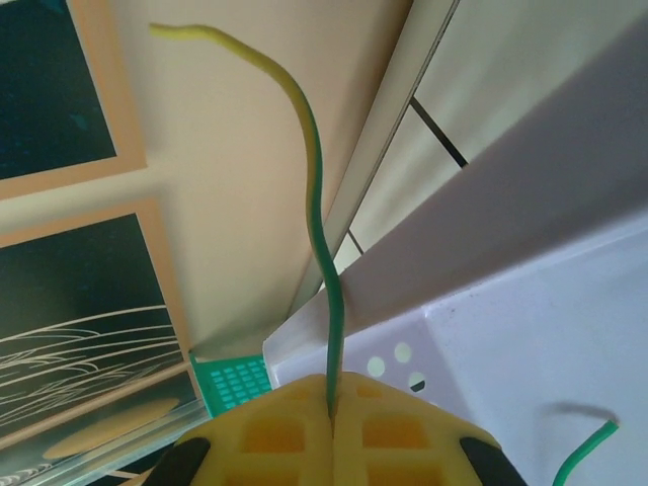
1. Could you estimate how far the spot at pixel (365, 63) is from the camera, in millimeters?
Roughly 182 millimeters from the viewpoint.
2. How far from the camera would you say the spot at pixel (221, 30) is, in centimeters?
I'd estimate 14.1 centimeters.
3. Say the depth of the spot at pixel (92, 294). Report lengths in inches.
I'd say 9.9 inches.
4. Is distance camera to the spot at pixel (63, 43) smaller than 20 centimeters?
yes
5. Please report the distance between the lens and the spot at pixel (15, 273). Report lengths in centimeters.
20.3 centimeters, roughly.
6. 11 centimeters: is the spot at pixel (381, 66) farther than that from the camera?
yes
